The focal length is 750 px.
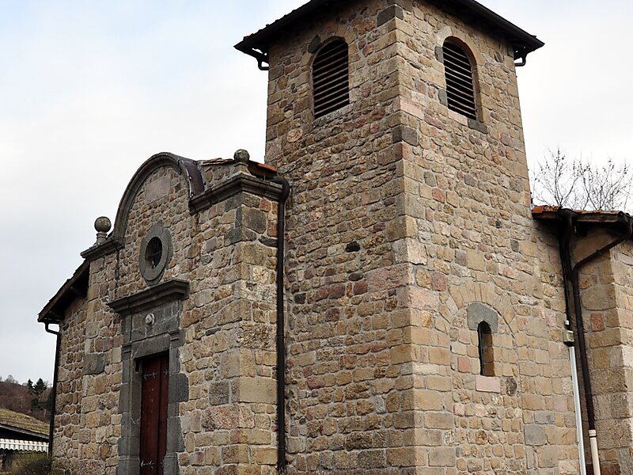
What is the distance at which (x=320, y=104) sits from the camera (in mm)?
10180

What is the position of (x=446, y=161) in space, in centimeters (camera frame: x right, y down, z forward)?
(163, -95, 935)

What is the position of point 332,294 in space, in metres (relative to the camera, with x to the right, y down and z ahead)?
(0.20, 0.70, 9.07)

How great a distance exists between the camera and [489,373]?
29.4 ft

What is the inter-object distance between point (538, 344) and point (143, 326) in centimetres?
538

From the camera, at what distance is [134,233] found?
37.0 feet

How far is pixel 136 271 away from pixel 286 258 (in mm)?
2656

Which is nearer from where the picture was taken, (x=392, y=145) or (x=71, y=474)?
(x=392, y=145)

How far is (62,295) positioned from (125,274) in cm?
280

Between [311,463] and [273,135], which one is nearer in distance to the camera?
[311,463]

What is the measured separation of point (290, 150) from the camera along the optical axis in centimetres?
1027

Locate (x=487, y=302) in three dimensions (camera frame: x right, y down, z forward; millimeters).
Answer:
(2104, 802, 9188)

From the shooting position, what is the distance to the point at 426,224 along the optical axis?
875 centimetres

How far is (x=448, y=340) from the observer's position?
333 inches

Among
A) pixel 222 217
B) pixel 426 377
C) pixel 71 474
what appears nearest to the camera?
pixel 426 377

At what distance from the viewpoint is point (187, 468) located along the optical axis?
9125mm

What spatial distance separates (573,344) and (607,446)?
4.46 feet

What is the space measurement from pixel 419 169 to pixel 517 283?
2.13 m

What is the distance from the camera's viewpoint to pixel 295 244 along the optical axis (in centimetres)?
966

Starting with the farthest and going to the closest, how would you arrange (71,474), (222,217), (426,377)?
(71,474) → (222,217) → (426,377)

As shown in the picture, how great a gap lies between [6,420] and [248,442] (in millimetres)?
24449

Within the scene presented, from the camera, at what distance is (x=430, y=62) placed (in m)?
9.67

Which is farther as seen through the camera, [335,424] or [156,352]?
[156,352]
